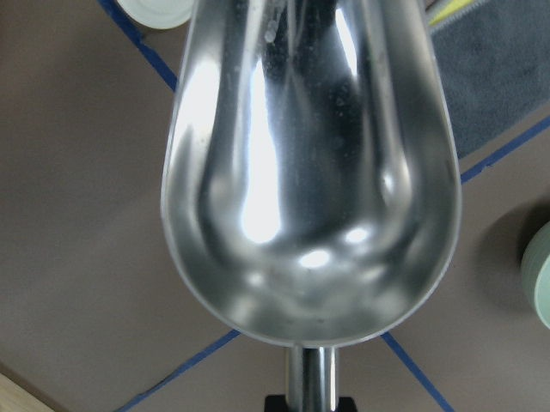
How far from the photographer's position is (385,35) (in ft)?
0.55

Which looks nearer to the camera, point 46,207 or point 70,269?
point 46,207

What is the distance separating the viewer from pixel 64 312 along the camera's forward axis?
39.2cm

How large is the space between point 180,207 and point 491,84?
29.1 cm

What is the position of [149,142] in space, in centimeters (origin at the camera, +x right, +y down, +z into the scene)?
(-10.7, -5.3, 33.8)

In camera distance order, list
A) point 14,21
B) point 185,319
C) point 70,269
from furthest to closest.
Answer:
point 185,319 → point 70,269 → point 14,21

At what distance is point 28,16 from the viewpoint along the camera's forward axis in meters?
0.30

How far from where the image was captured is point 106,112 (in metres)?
0.33

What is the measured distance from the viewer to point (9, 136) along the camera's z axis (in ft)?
1.08

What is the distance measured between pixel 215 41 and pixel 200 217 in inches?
2.92

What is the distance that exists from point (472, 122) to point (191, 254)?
0.28 metres

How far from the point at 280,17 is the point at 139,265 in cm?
28.3

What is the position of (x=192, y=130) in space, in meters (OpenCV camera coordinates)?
(-0.035, -0.031, 0.169)

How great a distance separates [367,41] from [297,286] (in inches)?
4.23

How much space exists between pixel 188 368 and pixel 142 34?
0.33m

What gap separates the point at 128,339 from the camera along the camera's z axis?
40.9 cm

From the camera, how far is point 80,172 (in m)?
0.34

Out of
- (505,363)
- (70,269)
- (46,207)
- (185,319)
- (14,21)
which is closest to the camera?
(14,21)

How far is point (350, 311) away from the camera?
15.1cm

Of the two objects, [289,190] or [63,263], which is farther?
[63,263]

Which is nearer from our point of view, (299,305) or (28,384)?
(299,305)

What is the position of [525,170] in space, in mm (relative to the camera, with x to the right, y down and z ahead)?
(234, -32, 372)

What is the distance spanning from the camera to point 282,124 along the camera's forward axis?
0.17m
